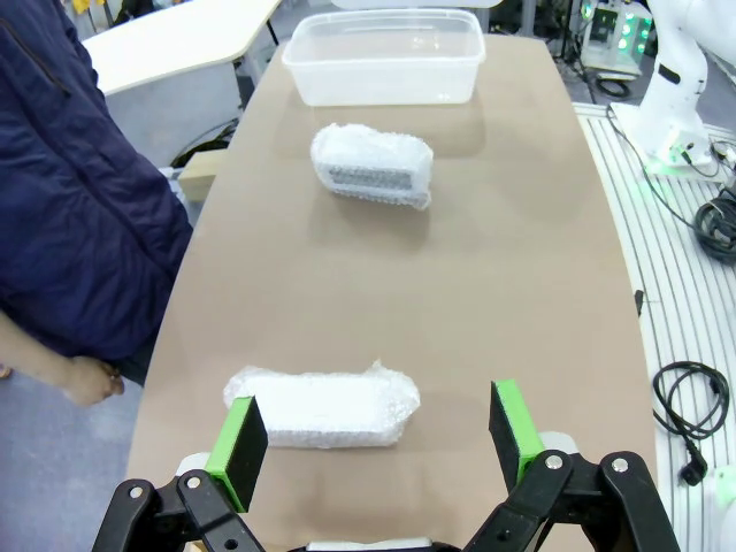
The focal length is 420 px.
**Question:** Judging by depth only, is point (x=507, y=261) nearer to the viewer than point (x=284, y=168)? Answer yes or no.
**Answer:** Yes

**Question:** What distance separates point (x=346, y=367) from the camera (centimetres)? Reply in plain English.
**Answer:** I'd estimate 44.7 cm.

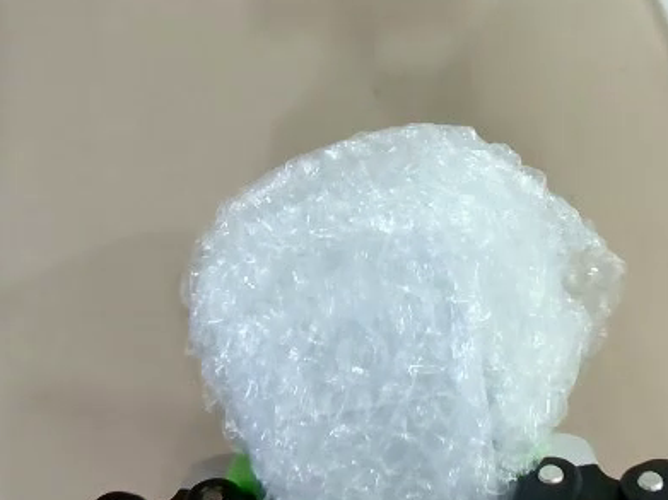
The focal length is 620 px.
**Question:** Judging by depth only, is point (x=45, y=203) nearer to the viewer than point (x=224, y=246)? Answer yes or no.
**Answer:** No

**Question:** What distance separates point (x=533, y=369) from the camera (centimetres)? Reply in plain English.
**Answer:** I'd estimate 11.0 cm.

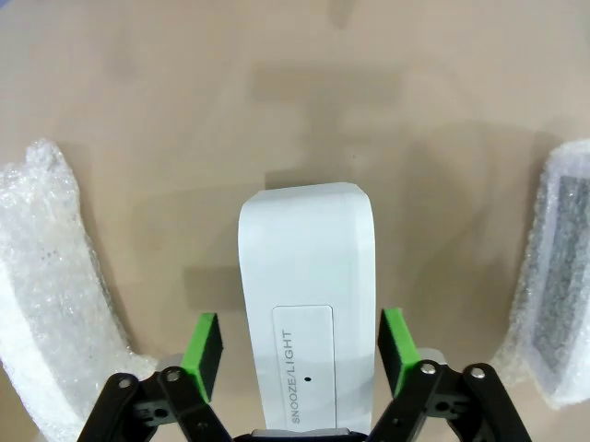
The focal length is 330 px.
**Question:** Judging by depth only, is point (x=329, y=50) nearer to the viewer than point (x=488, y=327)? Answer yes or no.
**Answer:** Yes

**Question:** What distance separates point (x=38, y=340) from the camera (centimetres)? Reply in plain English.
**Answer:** I'd estimate 12.3 cm.

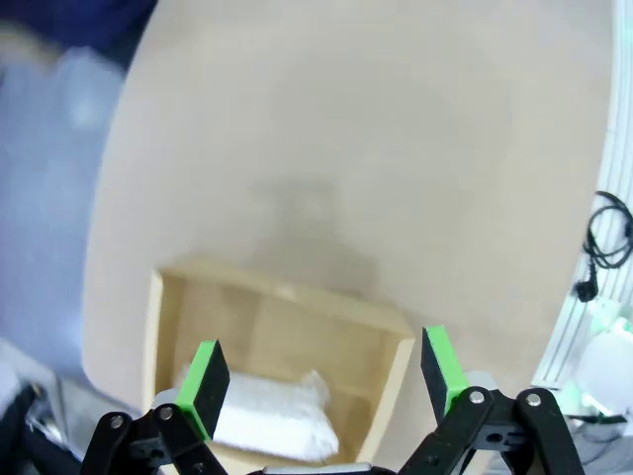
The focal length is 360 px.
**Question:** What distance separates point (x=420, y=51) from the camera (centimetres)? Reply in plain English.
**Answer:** I'd estimate 34.7 cm.

